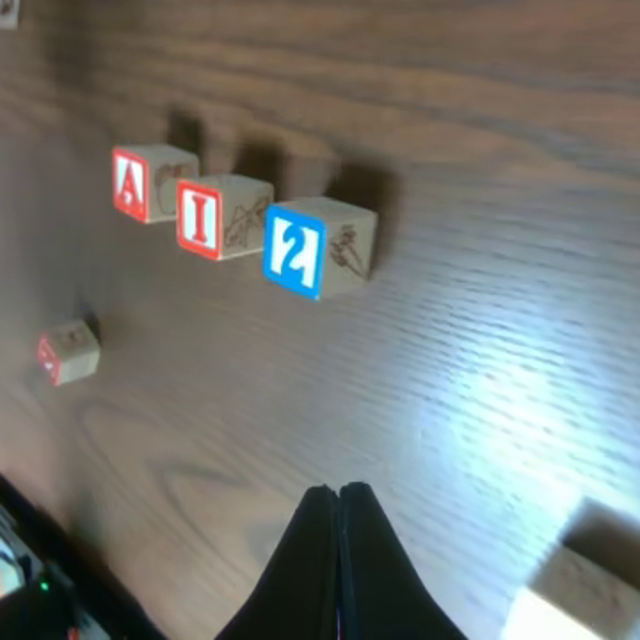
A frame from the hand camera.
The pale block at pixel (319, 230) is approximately 4.0 centimeters in width.
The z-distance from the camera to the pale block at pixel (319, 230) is 20.0 centimeters.
